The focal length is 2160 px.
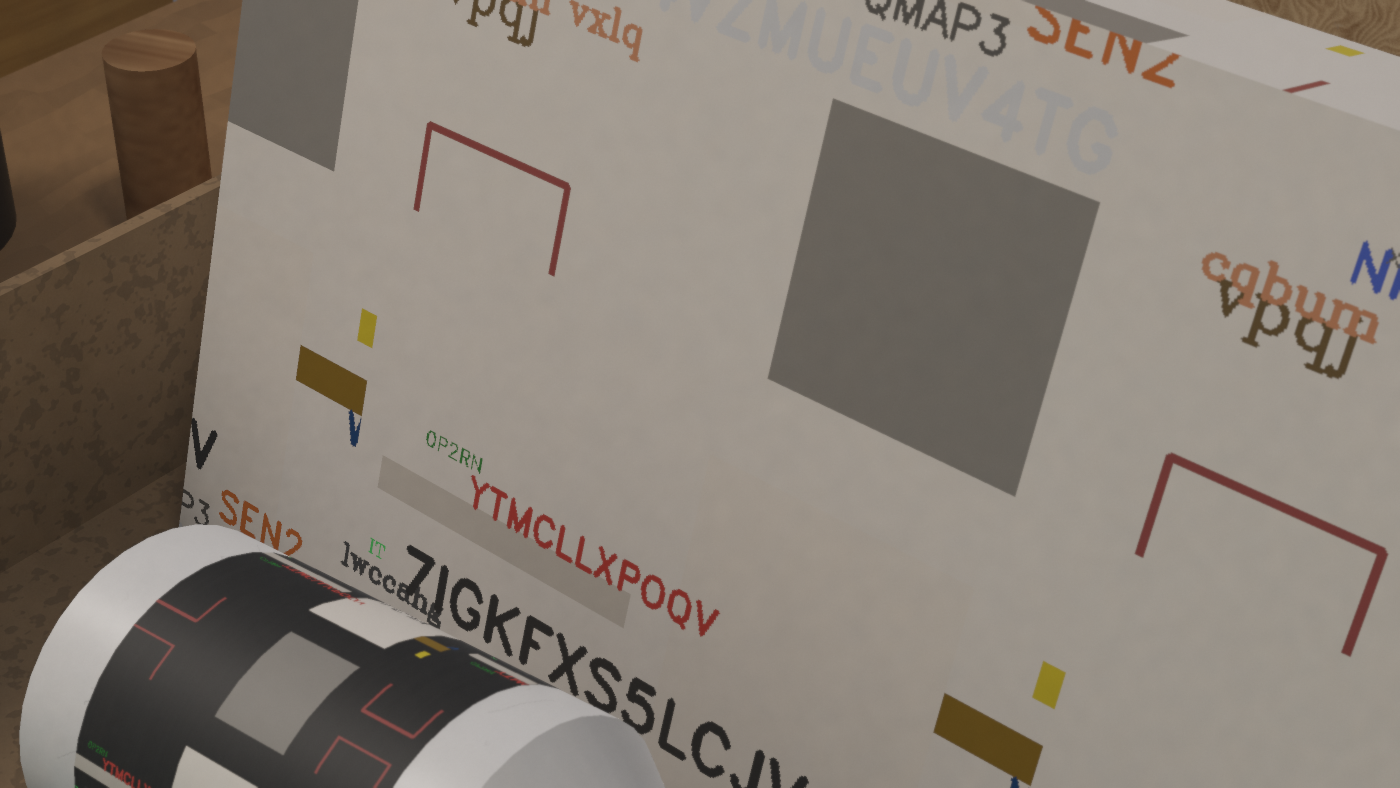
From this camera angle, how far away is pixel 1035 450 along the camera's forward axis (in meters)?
0.361

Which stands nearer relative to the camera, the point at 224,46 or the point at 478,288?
the point at 478,288

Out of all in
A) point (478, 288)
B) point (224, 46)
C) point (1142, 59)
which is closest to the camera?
point (1142, 59)

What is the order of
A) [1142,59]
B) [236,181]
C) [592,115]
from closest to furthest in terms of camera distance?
[1142,59], [592,115], [236,181]

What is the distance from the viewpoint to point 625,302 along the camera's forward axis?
407 millimetres

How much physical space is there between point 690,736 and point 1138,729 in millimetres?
96

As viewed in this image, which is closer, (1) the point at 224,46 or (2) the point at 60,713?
(2) the point at 60,713

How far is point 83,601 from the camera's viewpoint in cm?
36.9

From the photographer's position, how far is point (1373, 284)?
1.051 ft

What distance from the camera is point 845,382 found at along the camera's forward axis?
1.249 feet

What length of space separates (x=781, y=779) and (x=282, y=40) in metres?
0.182

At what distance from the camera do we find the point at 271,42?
0.450 m

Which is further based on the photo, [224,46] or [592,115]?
[224,46]

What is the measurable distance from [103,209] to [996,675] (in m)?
0.379

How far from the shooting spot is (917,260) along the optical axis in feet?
1.203

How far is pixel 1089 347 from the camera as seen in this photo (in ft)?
1.150

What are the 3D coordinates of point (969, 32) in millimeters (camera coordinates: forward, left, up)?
(352, -44, 59)

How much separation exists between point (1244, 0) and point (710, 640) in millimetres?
460

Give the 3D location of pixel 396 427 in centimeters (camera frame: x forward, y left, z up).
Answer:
(45.1, 6.3, -0.7)

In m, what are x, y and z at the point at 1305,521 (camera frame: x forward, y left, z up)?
(0.334, -0.094, -0.020)

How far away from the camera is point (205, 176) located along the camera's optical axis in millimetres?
628

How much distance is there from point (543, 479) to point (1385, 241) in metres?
0.177

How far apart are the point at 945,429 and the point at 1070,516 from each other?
1.05 inches
